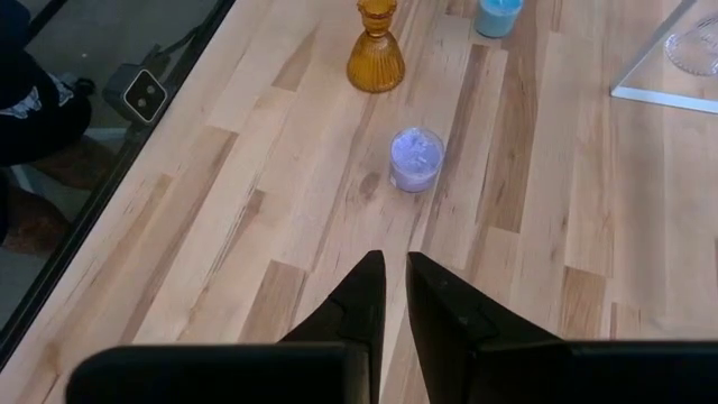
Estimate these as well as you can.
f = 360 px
Please identify which of pixel (x=352, y=196) and pixel (x=378, y=278) is nearest the camera.
(a) pixel (x=378, y=278)
(b) pixel (x=352, y=196)
Answer: (a) pixel (x=378, y=278)
I'd like the distance from the camera to pixel (x=670, y=157).
(a) 23.4 cm
(b) 14.5 cm
(c) 38.0 cm
Answer: (c) 38.0 cm
Which one is more in the foreground, pixel (x=628, y=235) or pixel (x=637, y=73)?
(a) pixel (x=628, y=235)
(b) pixel (x=637, y=73)
Answer: (a) pixel (x=628, y=235)
What's the distance from my viewpoint to pixel (x=503, y=170)?
(a) 26.5 cm
(b) 37.8 cm
Answer: (b) 37.8 cm
How far from the camera would you say pixel (x=671, y=30) is?
(a) 55.5 cm
(b) 93.3 cm
(c) 33.0 cm
Answer: (c) 33.0 cm
Pixel (x=670, y=157) from pixel (x=503, y=170), distance?
(a) 18.0 cm
(b) 2.5 cm
(c) 9.3 cm
(d) 4.8 cm
Answer: (a) 18.0 cm
